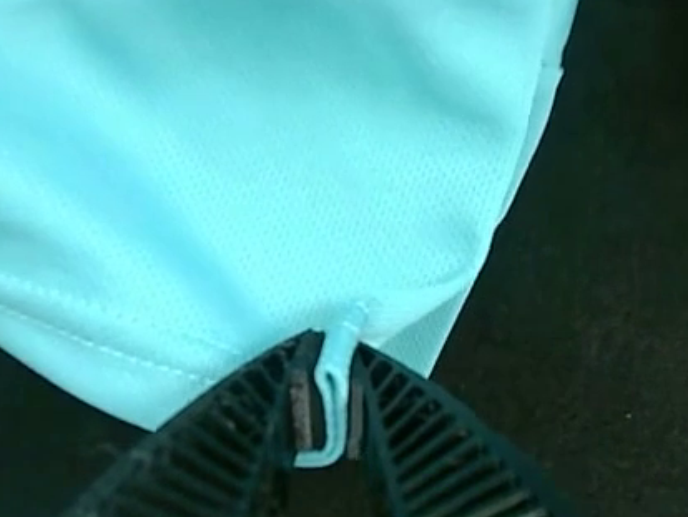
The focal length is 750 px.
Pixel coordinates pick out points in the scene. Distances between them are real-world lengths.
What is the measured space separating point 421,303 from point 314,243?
0.024 meters

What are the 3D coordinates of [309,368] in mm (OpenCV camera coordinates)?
(-6, 18, 125)

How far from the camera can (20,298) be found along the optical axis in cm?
15.3

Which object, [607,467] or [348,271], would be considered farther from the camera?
[607,467]

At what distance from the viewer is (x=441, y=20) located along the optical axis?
14.3 centimetres

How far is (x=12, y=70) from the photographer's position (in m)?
0.150

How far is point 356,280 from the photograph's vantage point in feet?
0.488

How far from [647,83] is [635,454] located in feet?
0.305

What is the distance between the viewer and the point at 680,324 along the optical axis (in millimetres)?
182

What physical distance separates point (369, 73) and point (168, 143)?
42mm

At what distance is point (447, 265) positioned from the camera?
149mm

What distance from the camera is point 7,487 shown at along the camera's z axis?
20.6 centimetres

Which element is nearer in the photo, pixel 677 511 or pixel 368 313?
pixel 368 313

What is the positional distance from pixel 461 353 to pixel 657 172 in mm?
63

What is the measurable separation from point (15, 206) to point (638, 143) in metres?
0.133

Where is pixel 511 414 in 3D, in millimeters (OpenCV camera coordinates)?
(42, 39, 191)

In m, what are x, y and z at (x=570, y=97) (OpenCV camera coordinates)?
(0.051, -0.036, 0.168)

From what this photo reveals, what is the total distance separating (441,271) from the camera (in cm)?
14.9

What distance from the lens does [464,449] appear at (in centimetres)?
10.0

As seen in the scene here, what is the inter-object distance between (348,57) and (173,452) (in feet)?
0.275
